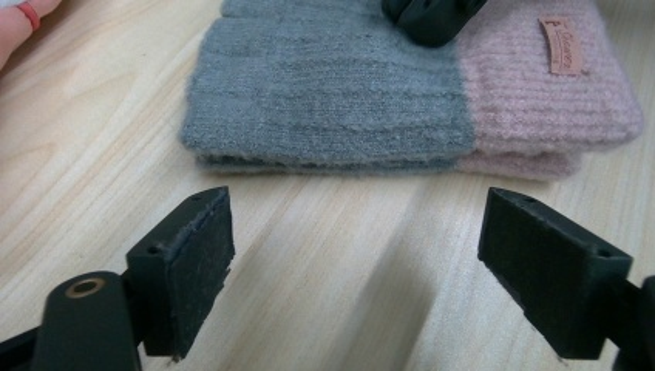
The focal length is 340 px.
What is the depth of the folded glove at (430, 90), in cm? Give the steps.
True size ~ 15.9 cm
Edge pixels: (189, 90), (631, 90)
Apparent size = 631 - 189 = 442 px
Depth = focal length * true size / apparent size = 340 * 15.9 / 442 = 12.2 cm
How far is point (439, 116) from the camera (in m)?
0.118
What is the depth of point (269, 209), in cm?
12.3
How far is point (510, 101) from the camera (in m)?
0.115
